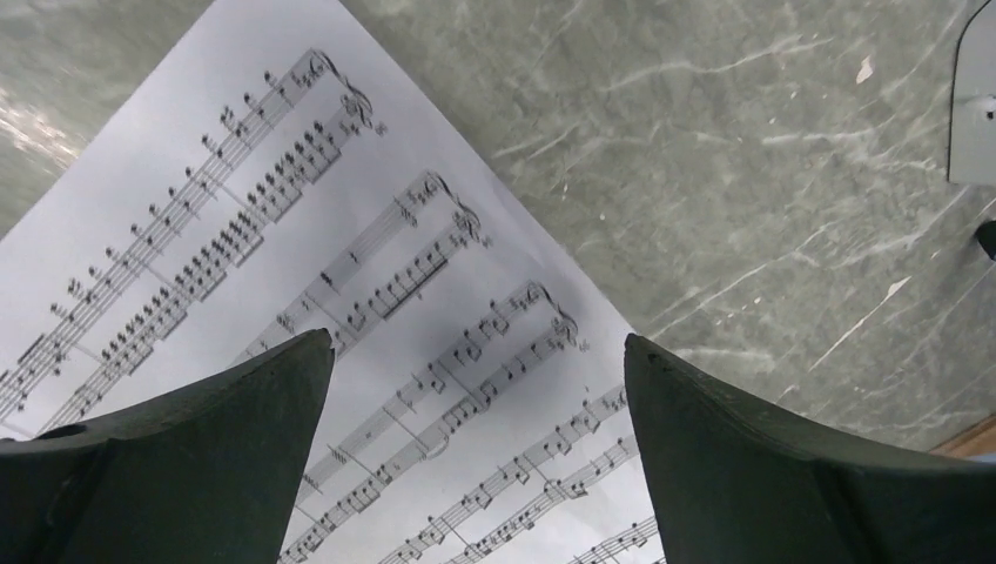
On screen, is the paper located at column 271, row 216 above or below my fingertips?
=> Above
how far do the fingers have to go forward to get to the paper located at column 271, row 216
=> About 0.059 metres
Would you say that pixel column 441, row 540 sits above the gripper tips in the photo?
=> No
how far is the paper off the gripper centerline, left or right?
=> 0.080 metres to the left
